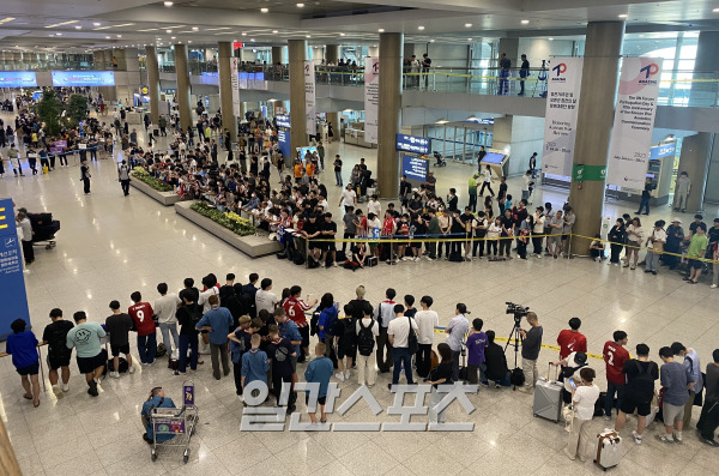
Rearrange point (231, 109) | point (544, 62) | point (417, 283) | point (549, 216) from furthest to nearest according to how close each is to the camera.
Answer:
point (231, 109)
point (544, 62)
point (549, 216)
point (417, 283)

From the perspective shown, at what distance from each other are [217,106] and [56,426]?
51.1m

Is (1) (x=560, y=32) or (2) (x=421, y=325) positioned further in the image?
(1) (x=560, y=32)

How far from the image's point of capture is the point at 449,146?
30.8 meters

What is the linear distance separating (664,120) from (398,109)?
897 cm

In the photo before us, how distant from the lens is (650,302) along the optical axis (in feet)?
38.2

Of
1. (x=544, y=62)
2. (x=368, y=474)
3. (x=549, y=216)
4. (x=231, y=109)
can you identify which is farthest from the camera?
(x=231, y=109)

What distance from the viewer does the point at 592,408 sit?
21.4 feet

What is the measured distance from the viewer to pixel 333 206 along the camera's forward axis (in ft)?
64.6

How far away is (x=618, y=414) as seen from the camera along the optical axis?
7211 millimetres

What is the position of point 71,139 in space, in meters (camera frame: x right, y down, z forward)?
(-15.62, -5.32, 29.62)

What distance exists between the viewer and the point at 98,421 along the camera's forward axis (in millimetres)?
7488

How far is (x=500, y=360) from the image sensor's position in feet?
26.4

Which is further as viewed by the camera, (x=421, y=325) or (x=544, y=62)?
(x=544, y=62)

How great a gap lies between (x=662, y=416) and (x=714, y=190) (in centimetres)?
1565

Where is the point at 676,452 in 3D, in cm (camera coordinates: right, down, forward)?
(402, 272, 694)

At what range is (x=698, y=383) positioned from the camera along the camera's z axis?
7.16 metres

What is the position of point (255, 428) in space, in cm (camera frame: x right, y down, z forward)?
(-139, 255, 731)

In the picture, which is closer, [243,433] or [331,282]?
[243,433]

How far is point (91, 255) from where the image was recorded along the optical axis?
14328 mm

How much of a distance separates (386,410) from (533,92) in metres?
14.4

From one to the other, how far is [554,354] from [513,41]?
19.1 meters

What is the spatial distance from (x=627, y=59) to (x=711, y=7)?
7.55 feet
